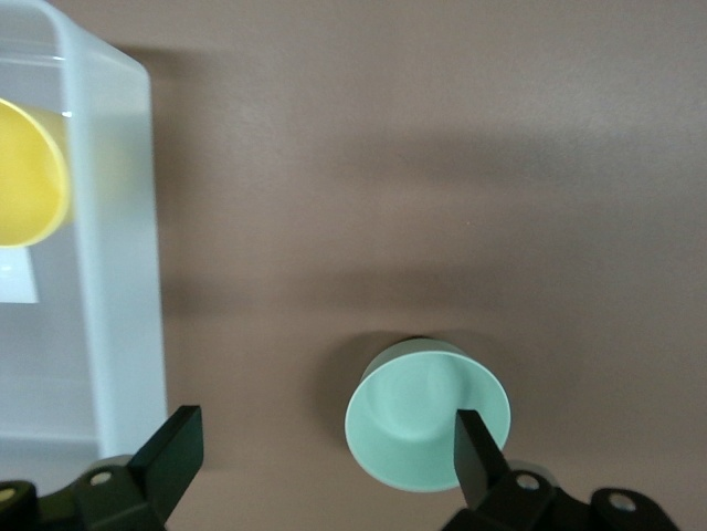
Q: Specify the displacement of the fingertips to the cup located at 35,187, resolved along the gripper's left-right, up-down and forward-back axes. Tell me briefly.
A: The fingertips need to go 20.1 cm to the left, 10.6 cm up and 12.4 cm forward.
